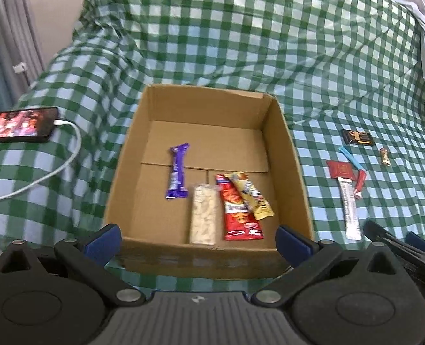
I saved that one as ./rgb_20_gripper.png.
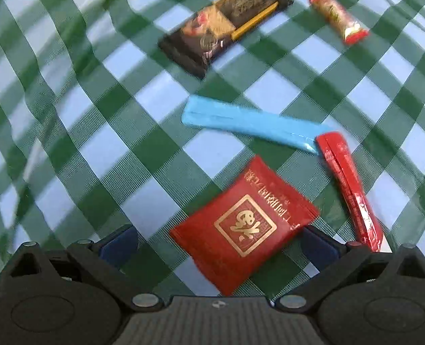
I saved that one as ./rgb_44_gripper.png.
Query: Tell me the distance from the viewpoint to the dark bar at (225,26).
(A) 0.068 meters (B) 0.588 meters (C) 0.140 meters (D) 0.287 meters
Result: (C)
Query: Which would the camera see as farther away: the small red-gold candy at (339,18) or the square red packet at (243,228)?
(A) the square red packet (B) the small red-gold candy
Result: (B)
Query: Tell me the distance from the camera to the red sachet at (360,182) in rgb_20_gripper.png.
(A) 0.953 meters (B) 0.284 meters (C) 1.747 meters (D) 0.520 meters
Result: (D)
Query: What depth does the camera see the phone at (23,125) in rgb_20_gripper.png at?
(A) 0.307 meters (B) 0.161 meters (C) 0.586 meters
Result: (A)
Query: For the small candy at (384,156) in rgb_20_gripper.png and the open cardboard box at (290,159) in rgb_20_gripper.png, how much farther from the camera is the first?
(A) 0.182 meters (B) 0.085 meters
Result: (A)
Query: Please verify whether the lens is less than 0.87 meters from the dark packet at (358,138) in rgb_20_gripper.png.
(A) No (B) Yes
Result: (B)
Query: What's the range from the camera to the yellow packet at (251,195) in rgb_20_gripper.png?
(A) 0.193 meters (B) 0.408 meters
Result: (B)
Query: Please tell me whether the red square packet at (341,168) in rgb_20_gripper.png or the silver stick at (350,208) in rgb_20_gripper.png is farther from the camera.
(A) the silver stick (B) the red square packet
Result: (B)
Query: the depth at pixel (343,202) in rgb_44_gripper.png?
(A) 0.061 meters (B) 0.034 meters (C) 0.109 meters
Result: (C)
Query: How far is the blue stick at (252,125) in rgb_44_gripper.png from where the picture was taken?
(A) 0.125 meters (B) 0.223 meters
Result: (A)
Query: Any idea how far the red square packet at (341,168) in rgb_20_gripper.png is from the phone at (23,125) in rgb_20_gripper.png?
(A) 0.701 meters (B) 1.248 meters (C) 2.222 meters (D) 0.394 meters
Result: (A)
